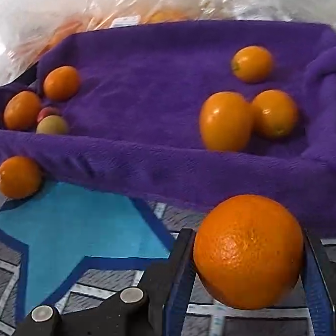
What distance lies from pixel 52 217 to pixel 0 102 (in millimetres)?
176

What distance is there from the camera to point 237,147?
0.172 m

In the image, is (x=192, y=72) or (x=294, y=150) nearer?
(x=294, y=150)

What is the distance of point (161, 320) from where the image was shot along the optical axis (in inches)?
2.87

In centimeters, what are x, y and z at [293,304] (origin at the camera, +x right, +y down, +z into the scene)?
(5.2, 6.1, 11.7)

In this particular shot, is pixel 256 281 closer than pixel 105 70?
Yes

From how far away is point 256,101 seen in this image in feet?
0.603

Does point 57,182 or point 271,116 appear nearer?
point 271,116

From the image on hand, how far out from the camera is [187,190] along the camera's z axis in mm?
162

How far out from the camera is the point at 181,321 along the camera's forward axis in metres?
0.085

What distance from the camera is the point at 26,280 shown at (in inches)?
6.48

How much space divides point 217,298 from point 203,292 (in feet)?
0.132

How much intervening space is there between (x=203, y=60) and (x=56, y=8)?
1.246 feet

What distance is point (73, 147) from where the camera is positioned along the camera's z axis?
18.7 centimetres

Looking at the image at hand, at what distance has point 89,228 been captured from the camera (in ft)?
0.599

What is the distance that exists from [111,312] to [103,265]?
0.090 meters

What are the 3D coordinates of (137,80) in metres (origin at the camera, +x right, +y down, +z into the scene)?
(-0.033, -0.086, 0.297)
